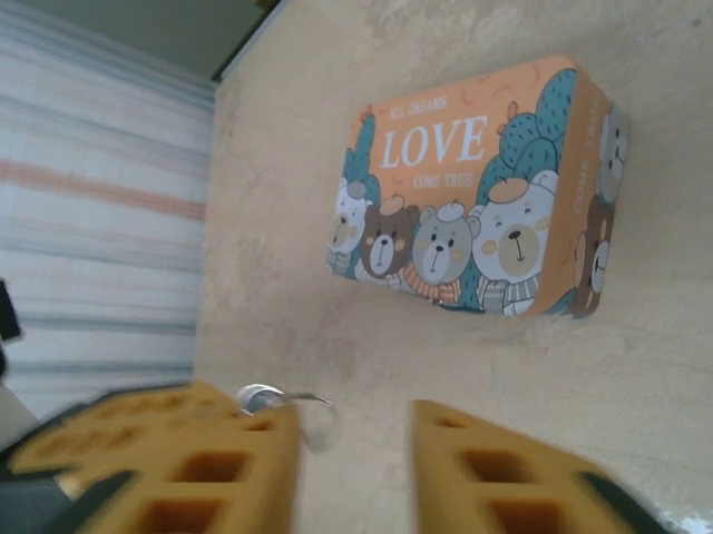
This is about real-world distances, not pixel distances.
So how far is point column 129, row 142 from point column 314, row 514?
69.3 cm
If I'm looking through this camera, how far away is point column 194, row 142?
86.2 cm
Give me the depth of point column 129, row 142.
78.7 cm
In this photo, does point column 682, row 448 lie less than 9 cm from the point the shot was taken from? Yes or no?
No
